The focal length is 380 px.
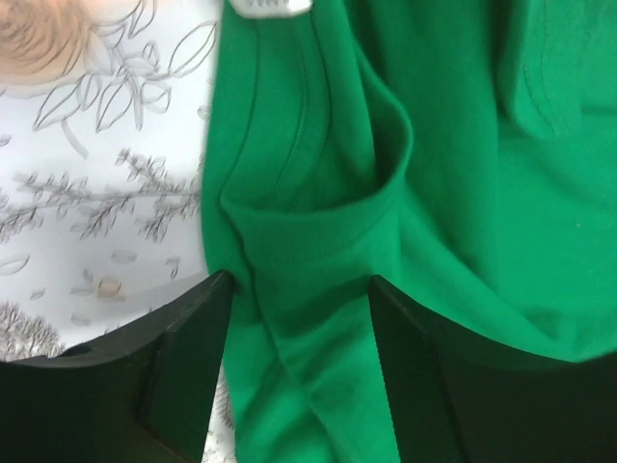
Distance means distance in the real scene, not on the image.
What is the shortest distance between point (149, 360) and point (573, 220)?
22.0 centimetres

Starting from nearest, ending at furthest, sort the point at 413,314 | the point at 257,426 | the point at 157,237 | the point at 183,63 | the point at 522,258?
1. the point at 413,314
2. the point at 183,63
3. the point at 157,237
4. the point at 257,426
5. the point at 522,258

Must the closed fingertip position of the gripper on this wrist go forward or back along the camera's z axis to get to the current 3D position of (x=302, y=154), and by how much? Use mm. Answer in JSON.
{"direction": "back", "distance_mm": 20}

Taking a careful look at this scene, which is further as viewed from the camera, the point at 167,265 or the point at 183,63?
the point at 167,265

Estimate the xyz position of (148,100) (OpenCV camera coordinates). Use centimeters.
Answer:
(-4.8, -4.3, 11.9)

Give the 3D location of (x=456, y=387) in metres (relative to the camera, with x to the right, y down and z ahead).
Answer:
(0.026, 0.025, 0.062)

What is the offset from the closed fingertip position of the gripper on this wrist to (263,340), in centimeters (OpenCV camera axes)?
(-1.4, 2.6, 0.9)

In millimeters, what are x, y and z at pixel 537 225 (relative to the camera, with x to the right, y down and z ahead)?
(123, -5, 195)

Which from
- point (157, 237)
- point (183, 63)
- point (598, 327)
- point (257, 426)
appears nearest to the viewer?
point (183, 63)

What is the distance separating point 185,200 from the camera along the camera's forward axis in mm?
137

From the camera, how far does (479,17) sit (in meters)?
0.116

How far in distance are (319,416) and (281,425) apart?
0.023 m

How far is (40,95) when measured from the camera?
0.110 meters

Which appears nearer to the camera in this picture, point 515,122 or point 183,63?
point 183,63

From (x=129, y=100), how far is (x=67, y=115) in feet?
0.062

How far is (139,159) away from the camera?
12.6 centimetres

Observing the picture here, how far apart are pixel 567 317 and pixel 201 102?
246 mm

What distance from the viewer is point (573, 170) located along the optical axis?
0.592ft

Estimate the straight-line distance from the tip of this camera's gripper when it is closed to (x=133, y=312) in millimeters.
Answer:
68

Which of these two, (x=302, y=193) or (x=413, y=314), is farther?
(x=302, y=193)

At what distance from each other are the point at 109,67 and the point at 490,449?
0.432ft

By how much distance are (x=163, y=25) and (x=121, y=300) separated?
100 mm

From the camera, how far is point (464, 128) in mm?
127

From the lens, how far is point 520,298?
216mm

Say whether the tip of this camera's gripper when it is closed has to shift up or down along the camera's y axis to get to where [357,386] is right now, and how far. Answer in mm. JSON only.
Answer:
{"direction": "down", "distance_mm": 45}

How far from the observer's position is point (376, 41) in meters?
0.119

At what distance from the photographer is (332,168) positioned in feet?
0.428
